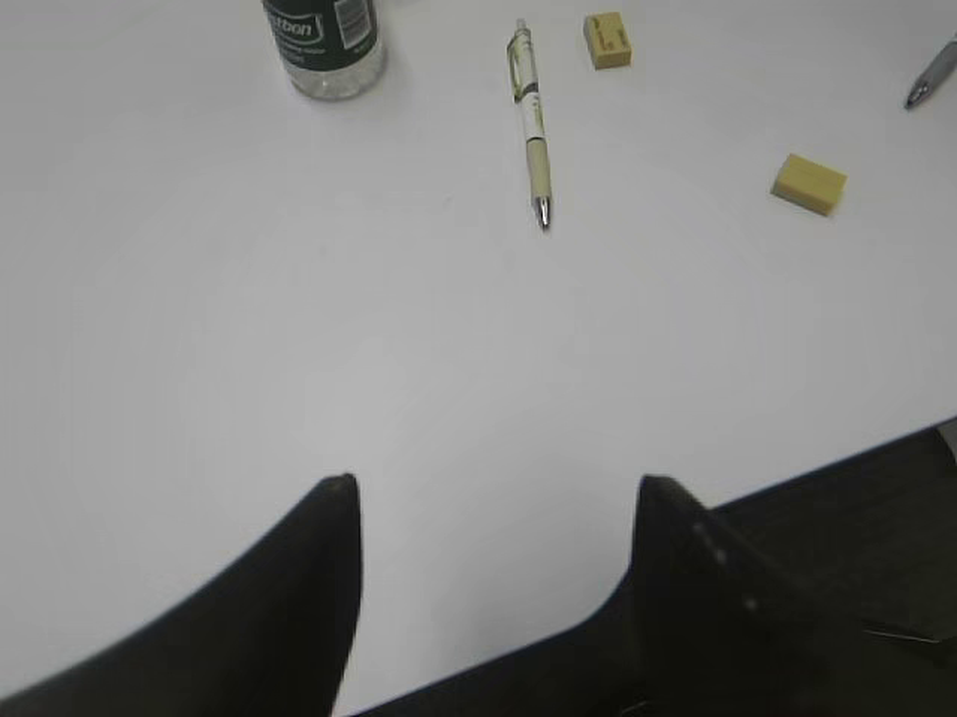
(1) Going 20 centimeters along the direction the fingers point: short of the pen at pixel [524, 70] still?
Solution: yep
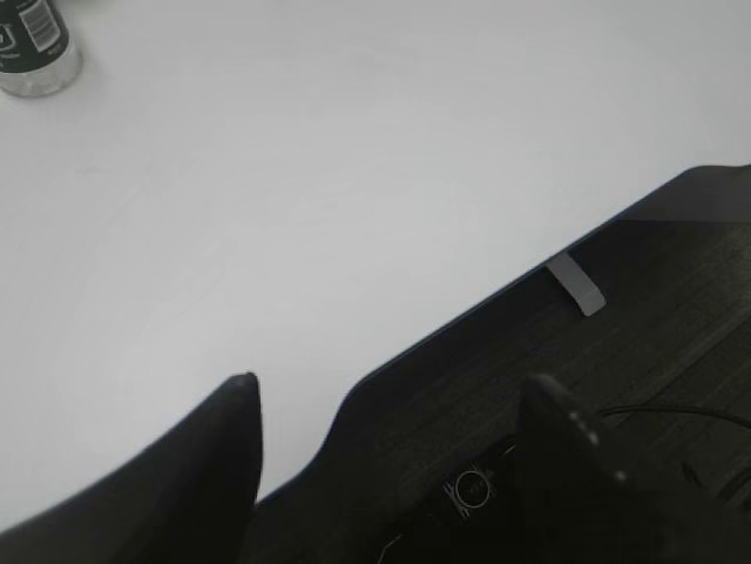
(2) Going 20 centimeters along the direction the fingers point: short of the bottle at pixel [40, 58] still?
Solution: yep
